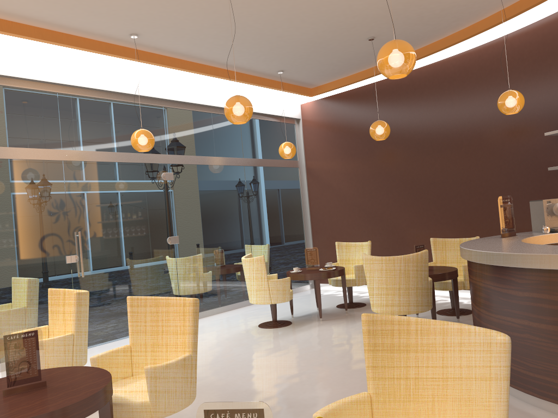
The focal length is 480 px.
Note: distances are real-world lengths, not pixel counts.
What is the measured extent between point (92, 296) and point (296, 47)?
4564 millimetres

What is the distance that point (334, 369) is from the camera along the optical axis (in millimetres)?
4636

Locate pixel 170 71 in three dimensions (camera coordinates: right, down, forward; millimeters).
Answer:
(-1653, -2102, 7383)

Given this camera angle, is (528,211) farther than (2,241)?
Yes

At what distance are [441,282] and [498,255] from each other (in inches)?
118

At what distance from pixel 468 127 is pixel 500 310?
177 inches

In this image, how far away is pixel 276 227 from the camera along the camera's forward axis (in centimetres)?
927

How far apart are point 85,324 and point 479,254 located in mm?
3369

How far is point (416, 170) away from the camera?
8.22 metres

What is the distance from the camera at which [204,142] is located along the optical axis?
8126 mm

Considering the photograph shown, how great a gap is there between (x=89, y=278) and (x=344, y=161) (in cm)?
508

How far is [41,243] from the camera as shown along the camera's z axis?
19.9ft

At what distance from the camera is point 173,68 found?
720 centimetres

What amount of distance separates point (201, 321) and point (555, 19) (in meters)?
6.47

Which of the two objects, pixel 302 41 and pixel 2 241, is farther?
pixel 302 41

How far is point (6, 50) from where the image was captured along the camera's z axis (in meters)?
5.85

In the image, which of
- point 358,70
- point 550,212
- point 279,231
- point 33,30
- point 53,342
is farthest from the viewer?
point 279,231

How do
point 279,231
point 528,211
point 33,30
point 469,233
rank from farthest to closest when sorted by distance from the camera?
point 279,231 > point 469,233 > point 528,211 > point 33,30

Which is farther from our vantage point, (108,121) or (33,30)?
(108,121)

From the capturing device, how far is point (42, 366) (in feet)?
8.69

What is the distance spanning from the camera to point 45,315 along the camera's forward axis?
602 centimetres

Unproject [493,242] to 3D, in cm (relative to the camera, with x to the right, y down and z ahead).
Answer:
(194, 30, 438)

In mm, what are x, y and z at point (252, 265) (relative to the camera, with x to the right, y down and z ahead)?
(-357, 770, 6535)
